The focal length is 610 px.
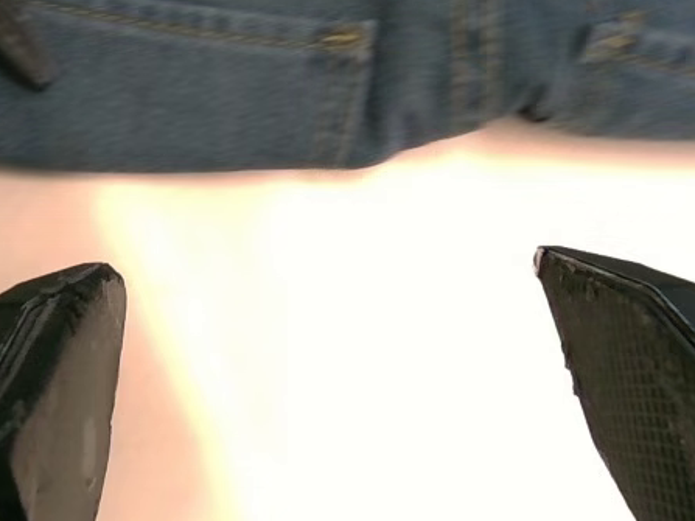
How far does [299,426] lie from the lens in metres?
0.174

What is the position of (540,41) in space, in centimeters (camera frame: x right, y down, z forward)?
(5.8, -6.6, 18.5)

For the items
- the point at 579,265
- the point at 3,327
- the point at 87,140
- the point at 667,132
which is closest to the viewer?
the point at 3,327

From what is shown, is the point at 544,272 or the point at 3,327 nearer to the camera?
the point at 3,327

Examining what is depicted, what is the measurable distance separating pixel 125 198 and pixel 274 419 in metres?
0.076

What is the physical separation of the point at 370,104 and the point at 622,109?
81 mm

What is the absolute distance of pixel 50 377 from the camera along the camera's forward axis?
0.063 metres

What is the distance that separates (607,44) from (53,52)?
0.525 ft

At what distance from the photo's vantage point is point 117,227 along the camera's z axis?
166 millimetres

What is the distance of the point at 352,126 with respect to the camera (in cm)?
18.0

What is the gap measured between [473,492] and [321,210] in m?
0.092

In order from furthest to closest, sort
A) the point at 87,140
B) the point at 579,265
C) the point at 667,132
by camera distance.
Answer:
the point at 667,132 → the point at 87,140 → the point at 579,265

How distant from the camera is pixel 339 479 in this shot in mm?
175

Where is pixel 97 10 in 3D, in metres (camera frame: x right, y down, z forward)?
(-0.068, -0.068, 0.156)

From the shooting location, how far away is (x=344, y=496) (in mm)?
175

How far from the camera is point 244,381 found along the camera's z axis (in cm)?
17.1

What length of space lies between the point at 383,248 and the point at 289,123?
0.153 ft

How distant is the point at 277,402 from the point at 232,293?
0.033 metres

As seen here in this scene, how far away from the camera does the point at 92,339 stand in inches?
3.09

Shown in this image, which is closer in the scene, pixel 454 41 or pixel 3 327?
pixel 3 327

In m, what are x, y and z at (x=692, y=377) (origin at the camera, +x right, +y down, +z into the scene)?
(0.037, 0.012, 0.069)

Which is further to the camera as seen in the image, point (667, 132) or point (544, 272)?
point (667, 132)

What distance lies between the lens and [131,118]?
16.1 cm
